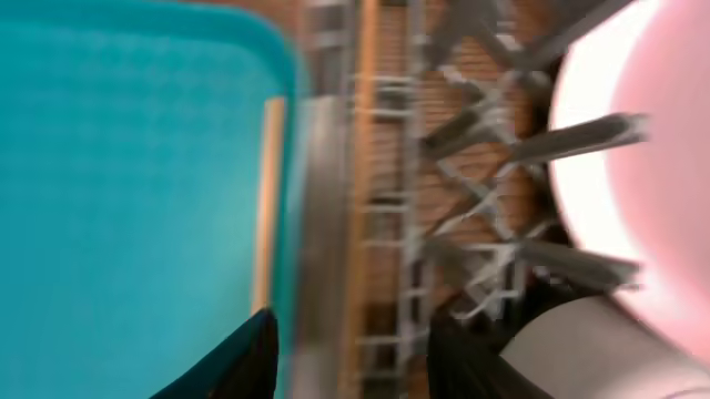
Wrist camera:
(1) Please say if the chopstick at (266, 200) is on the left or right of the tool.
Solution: left
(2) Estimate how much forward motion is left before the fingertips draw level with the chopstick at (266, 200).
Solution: approx. 11.2 cm
